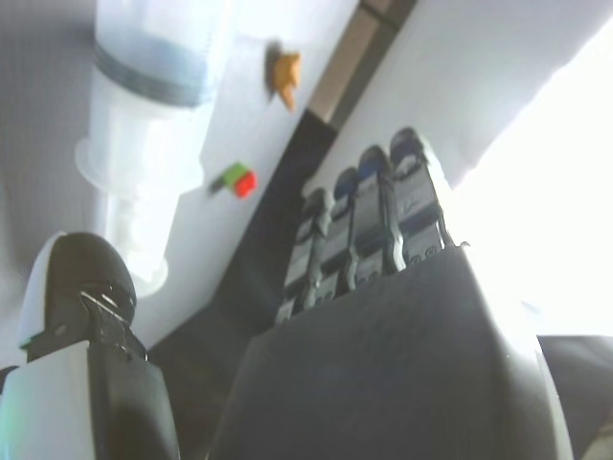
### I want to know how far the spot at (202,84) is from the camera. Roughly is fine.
It's about 19 cm away.

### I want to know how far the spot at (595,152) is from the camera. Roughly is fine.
It's about 53 cm away.

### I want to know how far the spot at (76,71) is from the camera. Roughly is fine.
It's about 20 cm away.

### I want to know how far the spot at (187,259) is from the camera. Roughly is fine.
It's about 52 cm away.

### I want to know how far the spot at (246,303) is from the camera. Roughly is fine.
It's about 84 cm away.

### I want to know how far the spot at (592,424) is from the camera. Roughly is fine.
It's about 65 cm away.

